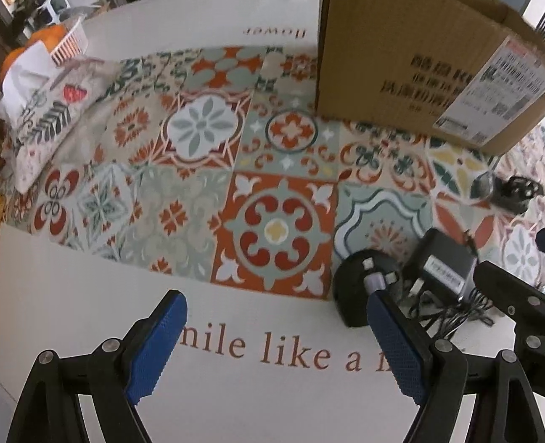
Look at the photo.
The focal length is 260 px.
Can you estimate how far the round black plug near x=358, y=287 is from the black power adapter near x=442, y=271? (in inches) A rough figure will do.
3 inches.
how far away is the open cardboard box near x=427, y=64 from the camera in this shot
(in inches) A rough figure will do.
6 inches.
How far does the camera sit from the black power adapter near x=442, y=271? (in inches) A rough figure will do.
6 inches.
Distance from the open cardboard box near x=427, y=64 to the spot at pixel x=120, y=325? (in inches) A rough figure will do.
13 inches.
